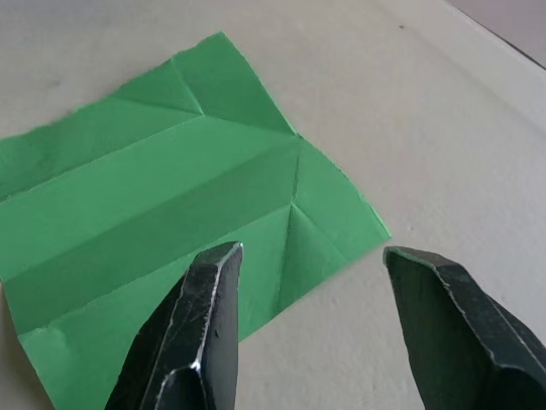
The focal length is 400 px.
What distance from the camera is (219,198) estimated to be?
0.169m

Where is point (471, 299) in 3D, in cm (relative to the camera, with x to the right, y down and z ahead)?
(3.5, 1.7, 6.8)

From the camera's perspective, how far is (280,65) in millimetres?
207

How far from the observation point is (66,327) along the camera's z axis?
138 mm

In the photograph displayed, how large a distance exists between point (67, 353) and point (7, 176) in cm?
8.3

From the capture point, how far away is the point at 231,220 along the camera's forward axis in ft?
0.533

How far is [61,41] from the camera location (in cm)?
21.5

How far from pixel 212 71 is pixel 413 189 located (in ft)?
0.386

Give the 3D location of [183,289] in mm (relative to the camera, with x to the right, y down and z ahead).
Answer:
(-16, 15, 73)

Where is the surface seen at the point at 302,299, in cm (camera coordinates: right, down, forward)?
(1.1, 3.5, 14.6)

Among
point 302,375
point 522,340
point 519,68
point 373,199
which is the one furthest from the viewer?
point 519,68

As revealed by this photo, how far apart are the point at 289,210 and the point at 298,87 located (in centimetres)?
7.0

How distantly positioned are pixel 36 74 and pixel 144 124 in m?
0.065

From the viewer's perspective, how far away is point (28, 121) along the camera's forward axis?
184 mm

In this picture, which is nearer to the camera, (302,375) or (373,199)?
(302,375)

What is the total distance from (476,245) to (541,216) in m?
0.039

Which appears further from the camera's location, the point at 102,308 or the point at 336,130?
the point at 336,130

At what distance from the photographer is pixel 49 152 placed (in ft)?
0.579

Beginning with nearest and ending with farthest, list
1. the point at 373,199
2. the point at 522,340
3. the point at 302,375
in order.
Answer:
the point at 522,340 < the point at 302,375 < the point at 373,199

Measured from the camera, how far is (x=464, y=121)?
0.198 metres

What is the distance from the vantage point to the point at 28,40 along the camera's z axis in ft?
0.699

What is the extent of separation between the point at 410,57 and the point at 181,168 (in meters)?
0.146
